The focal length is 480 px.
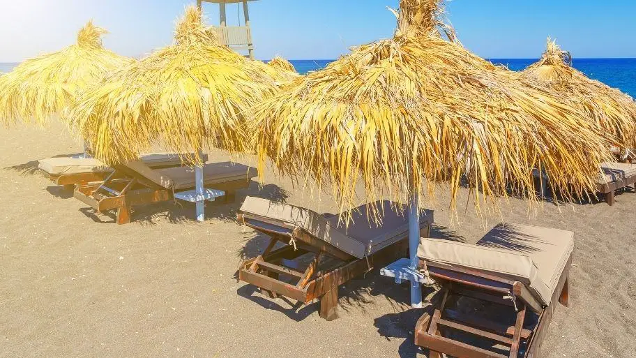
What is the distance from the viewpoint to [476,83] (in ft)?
11.0

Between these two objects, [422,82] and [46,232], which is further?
[46,232]

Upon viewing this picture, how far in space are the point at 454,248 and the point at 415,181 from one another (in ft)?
1.76

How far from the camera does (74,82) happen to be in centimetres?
778

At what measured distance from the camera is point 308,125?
329 centimetres

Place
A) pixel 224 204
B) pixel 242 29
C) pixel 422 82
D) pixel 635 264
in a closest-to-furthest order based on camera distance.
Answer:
pixel 422 82 → pixel 635 264 → pixel 224 204 → pixel 242 29

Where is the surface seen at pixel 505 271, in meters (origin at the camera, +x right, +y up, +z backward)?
(1.05, -0.52, -2.67)

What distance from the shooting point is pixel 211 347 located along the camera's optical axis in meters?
3.42

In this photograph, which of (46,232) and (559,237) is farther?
(46,232)

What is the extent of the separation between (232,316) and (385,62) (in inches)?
91.4

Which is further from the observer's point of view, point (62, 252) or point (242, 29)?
point (242, 29)

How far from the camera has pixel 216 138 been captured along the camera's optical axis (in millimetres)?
5652

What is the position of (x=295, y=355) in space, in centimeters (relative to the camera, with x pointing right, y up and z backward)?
(-16, -122, -333)

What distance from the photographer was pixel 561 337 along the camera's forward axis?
3.45 metres

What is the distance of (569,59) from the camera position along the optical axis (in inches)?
319

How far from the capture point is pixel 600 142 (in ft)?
10.7

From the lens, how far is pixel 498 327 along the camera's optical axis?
3.17 metres

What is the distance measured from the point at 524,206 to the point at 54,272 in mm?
6150

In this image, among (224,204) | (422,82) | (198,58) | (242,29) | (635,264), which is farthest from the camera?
(242,29)

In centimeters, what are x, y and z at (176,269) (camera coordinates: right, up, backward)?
(-141, -90, -477)

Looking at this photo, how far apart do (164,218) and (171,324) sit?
290cm

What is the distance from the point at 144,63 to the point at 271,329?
385cm

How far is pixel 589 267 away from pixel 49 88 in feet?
26.1
